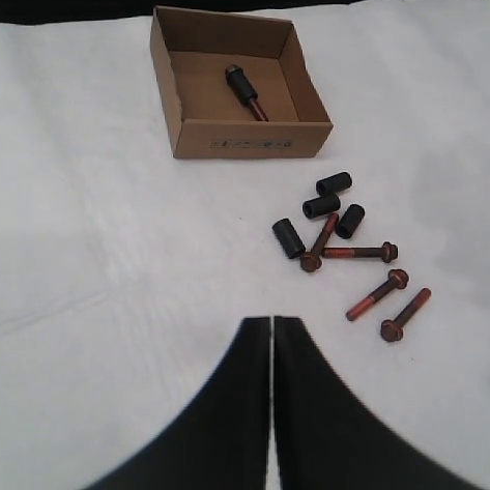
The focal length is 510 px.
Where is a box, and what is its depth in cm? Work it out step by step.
Location: (246, 139)
Opposite edges: (157, 82), (311, 82)
Size in pixels = 311 - 157 = 154 px
True size ~ 15.3 cm
Depth = focal length * true size / size in pixels = 510 * 15.3 / 154 = 50.7 cm
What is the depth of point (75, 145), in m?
0.44
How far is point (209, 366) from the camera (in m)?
0.38
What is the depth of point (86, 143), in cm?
44.9
